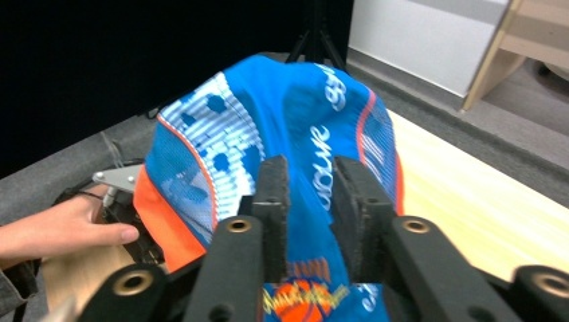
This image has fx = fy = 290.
Q1. Does point (145, 144) fall at a range of less than 3 m from the camera? (Y/N)
A1. Y

Q2. Find the depth of point (491, 34). In m, please. Leave out the unit.
A2. 1.17

Q3. Could you estimate how far point (61, 97) is from the camera (m)? Leave out the unit.
A3. 1.15

Q4. Answer this for the image: point (348, 137) closer to the camera than point (528, 134)? (Y/N)
A4. Y

Q5. How far is point (348, 137) away from point (73, 153) (m)? Leave out the unit.
A5. 1.67

Q6. What's the 3D distance point (528, 134) to point (61, 97) (m)? Leave out the unit.
A6. 1.99

